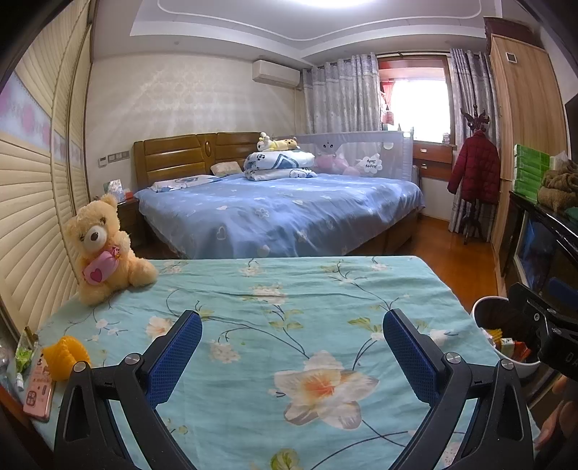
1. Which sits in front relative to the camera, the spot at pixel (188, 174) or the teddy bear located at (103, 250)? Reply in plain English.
Weighing the spot at pixel (188, 174) against the teddy bear located at (103, 250) for camera distance, the nearer is the teddy bear located at (103, 250).
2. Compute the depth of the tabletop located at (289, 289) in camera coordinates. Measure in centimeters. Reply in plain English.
Seen from the camera, the tabletop located at (289, 289) lies at a depth of 37.8 centimeters.
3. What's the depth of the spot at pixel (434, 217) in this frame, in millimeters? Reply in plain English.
Along the camera's viewing axis, the spot at pixel (434, 217) is 2283 millimeters out.
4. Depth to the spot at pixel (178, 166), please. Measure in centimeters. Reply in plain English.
The spot at pixel (178, 166) is at a depth of 201.3 centimeters.
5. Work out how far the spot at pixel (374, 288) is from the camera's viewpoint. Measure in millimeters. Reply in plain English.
The camera is separated from the spot at pixel (374, 288) by 366 millimeters.
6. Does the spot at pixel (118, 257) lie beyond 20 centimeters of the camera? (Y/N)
Y
